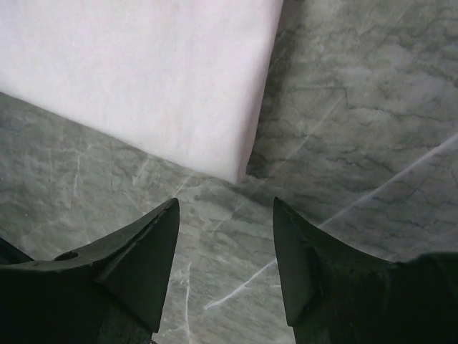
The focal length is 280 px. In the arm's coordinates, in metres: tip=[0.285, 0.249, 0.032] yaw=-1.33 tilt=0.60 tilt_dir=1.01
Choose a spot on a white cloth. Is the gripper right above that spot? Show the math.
White cloth: at (164, 75)
Going straight down, the gripper lands at: (239, 189)
Offset right in the picture ~ -0.024 m
Offset up in the picture ~ 0.066 m
Picture right, in the arm's axes = (cos(yaw), sin(yaw)) = (cos(-1.33), sin(-1.33)) = (0.238, -0.971)
Picture up, in the arm's axes = (-sin(yaw), cos(yaw)) = (0.971, 0.238)
Move = offset right * picture right + offset up * picture up = -0.024 * (0.238, -0.971) + 0.066 * (0.971, 0.238) = (0.058, 0.039) m
Target = tip + move = (0.285, 0.249) + (0.058, 0.039) = (0.343, 0.288) m
Distance to move = sqrt(0.058**2 + 0.039**2) = 0.070 m
Lined up (within 0.02 m)? 0.070 >= 0.02, so no
